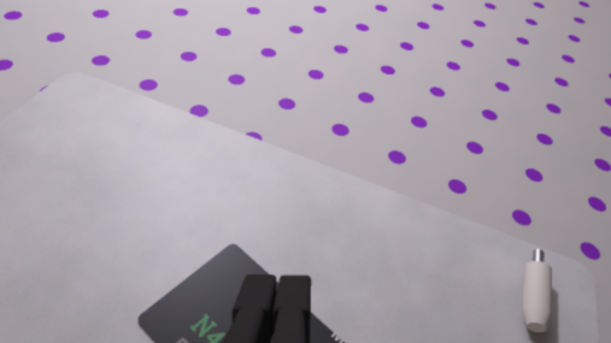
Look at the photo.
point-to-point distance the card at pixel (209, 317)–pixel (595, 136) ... 11.0 inches
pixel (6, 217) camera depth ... 8.5 inches
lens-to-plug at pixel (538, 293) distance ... 8.3 inches
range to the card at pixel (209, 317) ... 7.7 inches
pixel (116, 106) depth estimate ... 10.7 inches
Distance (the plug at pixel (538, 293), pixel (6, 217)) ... 9.7 inches
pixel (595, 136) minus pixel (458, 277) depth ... 3.4 inches
